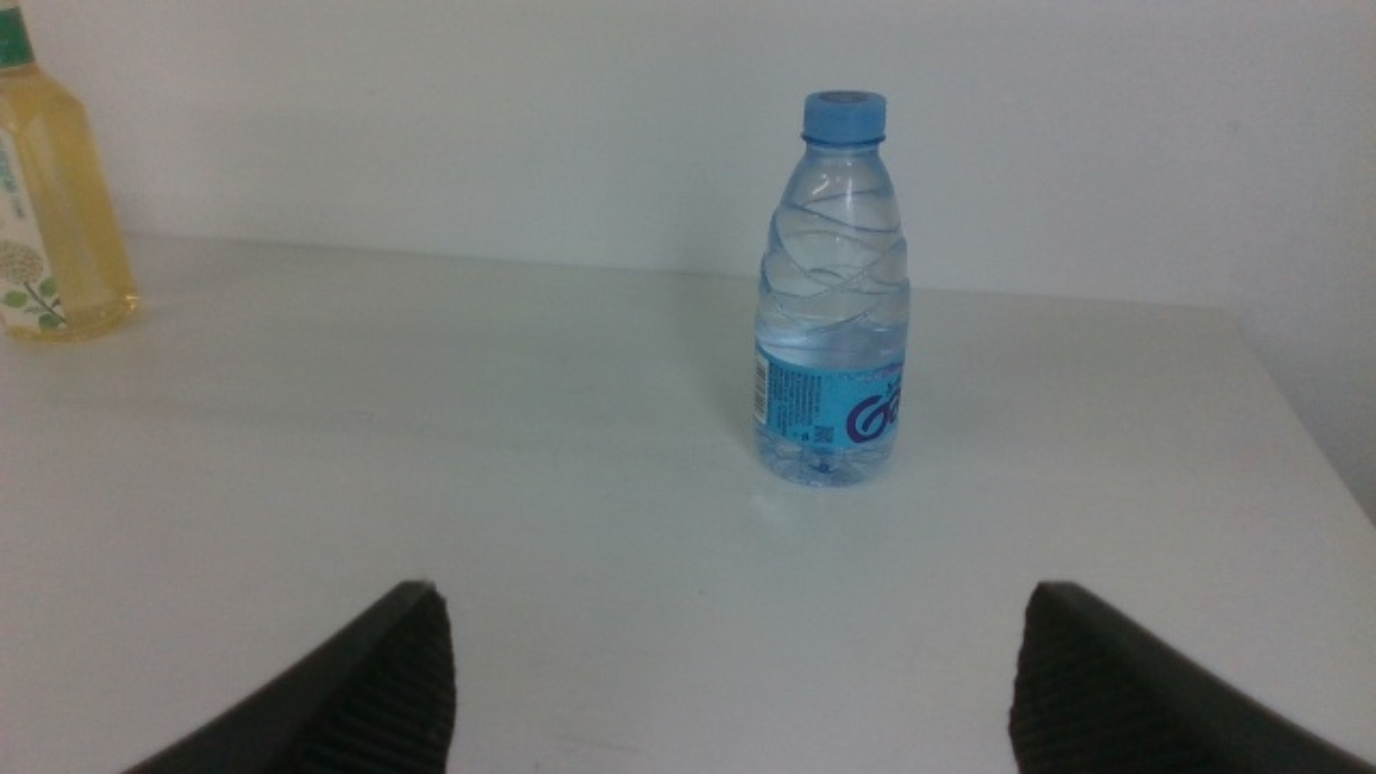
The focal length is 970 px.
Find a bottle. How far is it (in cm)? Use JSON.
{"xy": [833, 265], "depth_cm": 38.0}
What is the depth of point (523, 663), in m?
0.341
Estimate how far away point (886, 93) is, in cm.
57.6
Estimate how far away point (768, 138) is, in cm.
60.1
